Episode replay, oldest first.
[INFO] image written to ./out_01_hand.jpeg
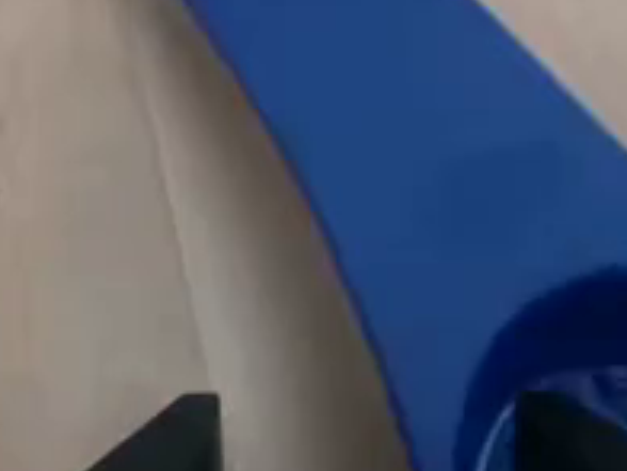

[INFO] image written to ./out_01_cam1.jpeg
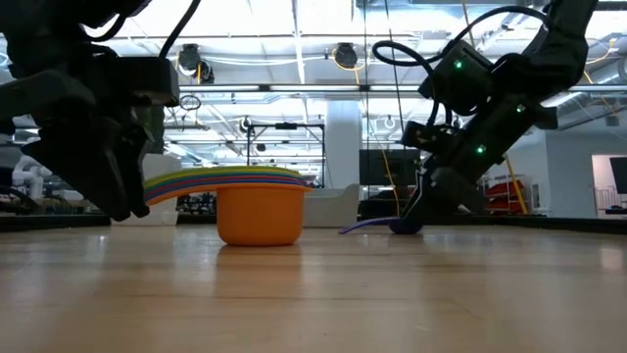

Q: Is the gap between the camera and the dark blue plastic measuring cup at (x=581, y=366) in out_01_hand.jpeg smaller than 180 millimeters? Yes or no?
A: Yes.
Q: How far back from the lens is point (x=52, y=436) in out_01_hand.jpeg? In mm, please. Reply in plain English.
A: 109 millimeters, roughly.
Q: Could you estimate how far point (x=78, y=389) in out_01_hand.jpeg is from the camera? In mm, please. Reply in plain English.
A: I'd estimate 111 millimeters.
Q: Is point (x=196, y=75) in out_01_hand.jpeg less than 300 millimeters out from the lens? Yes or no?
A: Yes.
